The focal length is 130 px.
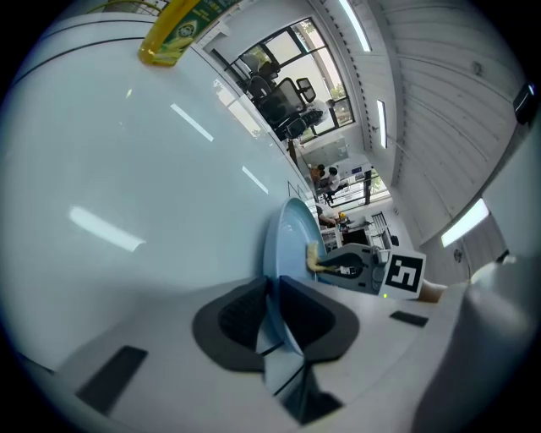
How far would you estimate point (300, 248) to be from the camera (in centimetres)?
25.0

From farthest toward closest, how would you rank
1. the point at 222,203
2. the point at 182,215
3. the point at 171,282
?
the point at 222,203 → the point at 182,215 → the point at 171,282

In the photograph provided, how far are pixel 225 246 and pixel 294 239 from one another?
0.512ft

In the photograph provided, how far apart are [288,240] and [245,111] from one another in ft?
0.94

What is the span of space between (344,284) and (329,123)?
5.15 m

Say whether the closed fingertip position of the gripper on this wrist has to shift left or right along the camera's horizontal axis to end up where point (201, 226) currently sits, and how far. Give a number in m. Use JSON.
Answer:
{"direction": "left", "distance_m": 0.065}

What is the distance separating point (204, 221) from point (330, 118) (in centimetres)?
519.3

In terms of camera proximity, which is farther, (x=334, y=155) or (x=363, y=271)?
(x=334, y=155)

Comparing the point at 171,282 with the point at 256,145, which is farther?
the point at 256,145

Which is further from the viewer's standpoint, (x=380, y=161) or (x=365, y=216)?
(x=365, y=216)

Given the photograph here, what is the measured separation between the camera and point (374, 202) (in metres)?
5.54

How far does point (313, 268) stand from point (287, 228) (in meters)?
0.10

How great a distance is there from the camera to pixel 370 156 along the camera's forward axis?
384.6 centimetres

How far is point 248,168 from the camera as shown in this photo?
0.602ft

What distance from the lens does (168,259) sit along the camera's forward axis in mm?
69

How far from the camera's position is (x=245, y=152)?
0.614 feet

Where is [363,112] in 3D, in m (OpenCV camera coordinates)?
(2.963, -3.317, 2.856)

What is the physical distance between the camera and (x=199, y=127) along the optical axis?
117 mm

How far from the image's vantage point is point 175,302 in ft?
0.20

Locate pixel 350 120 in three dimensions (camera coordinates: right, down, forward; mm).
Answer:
(2787, -3354, 3444)

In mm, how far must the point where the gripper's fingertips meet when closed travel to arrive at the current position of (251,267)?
38

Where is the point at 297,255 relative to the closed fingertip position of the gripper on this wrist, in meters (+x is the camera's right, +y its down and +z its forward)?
(0.041, 0.022, 0.120)

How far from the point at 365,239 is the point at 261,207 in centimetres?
268.1

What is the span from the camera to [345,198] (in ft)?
18.48

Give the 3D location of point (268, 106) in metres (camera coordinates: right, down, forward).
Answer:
(-0.037, -1.465, 1.396)

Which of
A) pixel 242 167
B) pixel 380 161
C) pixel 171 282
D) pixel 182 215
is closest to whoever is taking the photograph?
pixel 171 282

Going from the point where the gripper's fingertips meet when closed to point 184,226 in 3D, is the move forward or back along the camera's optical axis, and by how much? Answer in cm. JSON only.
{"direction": "back", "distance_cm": 2.5}
